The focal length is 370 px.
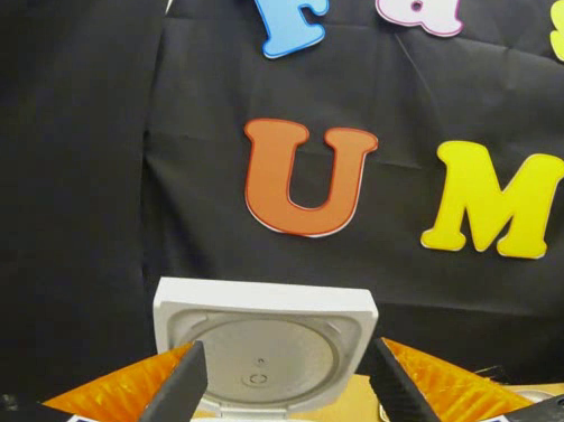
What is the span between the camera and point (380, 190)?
754 millimetres

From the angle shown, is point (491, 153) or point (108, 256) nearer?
point (491, 153)

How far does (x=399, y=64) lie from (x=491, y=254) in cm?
53.6

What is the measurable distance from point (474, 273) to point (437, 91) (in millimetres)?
471

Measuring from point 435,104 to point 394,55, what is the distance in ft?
0.547

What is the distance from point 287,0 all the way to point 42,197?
0.770 m

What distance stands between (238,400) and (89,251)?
0.526m

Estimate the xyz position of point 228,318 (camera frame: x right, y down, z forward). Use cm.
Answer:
(-5.2, 11.6, 32.3)

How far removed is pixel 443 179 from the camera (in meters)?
0.715

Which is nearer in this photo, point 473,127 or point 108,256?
point 473,127

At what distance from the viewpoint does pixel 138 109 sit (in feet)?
2.566

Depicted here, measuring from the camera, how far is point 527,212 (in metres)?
0.668

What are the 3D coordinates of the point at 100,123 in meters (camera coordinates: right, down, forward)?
(-0.406, -0.212, 0.698)

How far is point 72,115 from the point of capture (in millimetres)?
632

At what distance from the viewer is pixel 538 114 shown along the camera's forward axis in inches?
25.00

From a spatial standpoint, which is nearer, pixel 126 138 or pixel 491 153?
pixel 491 153

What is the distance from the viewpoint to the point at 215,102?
0.804 m

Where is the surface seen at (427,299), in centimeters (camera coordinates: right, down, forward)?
(32.6, 23.3, 74.1)

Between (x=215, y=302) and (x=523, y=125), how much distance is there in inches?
29.76

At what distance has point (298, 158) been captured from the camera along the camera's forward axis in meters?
0.786

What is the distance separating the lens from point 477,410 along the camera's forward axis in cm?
8.3
